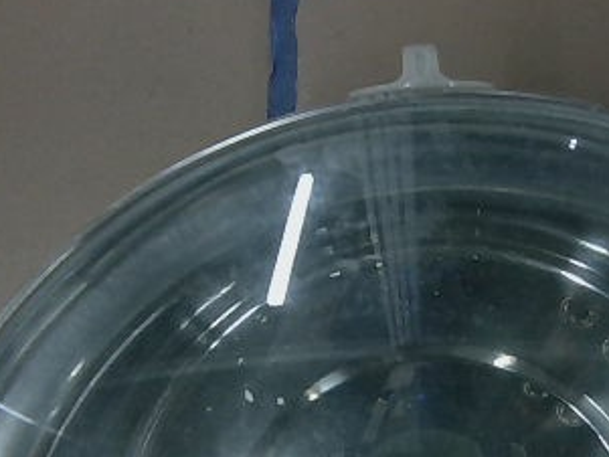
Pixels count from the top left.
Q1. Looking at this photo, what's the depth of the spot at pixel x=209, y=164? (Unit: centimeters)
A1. about 19.4 centimeters

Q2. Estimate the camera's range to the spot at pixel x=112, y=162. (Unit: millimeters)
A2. about 339 millimeters

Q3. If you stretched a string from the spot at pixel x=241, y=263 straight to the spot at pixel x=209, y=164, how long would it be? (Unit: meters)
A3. about 0.028 meters

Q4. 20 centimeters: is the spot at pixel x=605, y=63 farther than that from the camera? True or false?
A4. true

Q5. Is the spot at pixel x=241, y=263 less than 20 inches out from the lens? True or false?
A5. true

